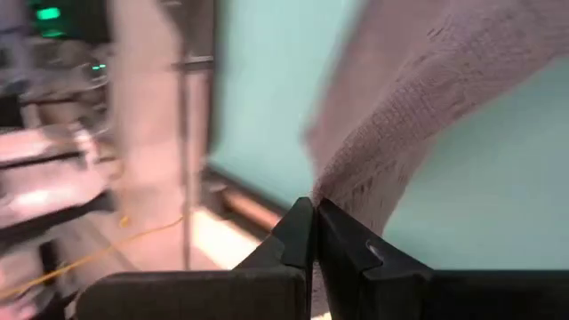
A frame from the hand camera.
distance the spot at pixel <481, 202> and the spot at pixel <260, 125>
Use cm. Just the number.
25.4
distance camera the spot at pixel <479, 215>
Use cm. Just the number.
25.8
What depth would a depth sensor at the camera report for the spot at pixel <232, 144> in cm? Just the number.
41.4
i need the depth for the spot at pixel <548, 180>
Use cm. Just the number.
22.4
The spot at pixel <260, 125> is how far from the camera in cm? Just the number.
37.6
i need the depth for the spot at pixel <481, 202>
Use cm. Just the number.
25.5
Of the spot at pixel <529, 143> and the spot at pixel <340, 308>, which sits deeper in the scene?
spot at pixel <529, 143>
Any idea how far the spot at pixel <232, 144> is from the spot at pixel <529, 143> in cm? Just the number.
33.0
